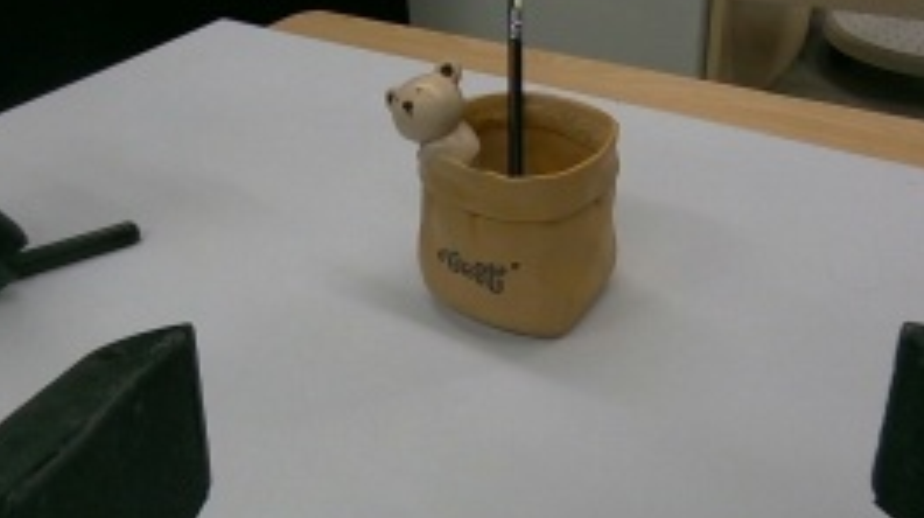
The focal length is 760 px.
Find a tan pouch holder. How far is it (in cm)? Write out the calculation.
Position in the image: (512, 222)
Endpoints: (423, 211), (611, 217)
Apparent size = sqrt((611 - 423)**2 + (217 - 211)**2) = 188 px
Real size ~ 7.4 cm
Depth = focal length * real size / apparent size = 760 * 7.4 / 188 = 29.9 cm
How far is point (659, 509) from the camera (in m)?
0.246
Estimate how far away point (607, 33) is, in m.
1.581
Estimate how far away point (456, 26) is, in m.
1.757
